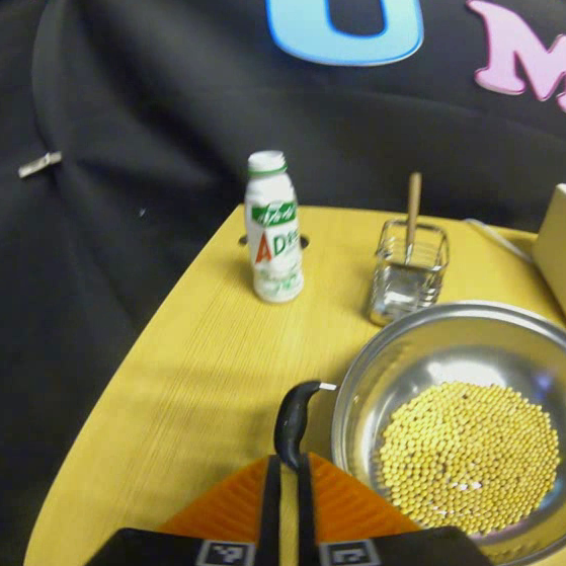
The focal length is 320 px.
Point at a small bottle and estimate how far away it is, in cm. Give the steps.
Position in the image: (271, 195)
Edge pixels: (246, 229), (297, 224)
Apparent size = sqrt((297 - 246)^2 + (229 - 224)^2) = 51 px
Actual size ≈ 5.3 cm
Distance from the camera = focal length * actual size / apparent size = 320 * 5.3 / 51 = 33.3 cm
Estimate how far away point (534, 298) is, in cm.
39.0
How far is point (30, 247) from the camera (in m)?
0.471
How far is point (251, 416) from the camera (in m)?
0.279
